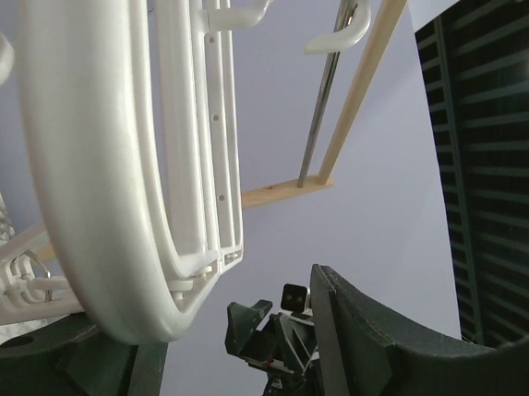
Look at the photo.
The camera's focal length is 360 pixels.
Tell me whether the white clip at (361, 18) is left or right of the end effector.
I'd say right.
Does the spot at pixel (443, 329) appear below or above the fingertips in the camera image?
The spot at pixel (443, 329) appears below the fingertips in the camera image.
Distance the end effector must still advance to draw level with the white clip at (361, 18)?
About 16.0cm along the axis.
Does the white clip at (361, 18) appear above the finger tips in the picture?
Yes.
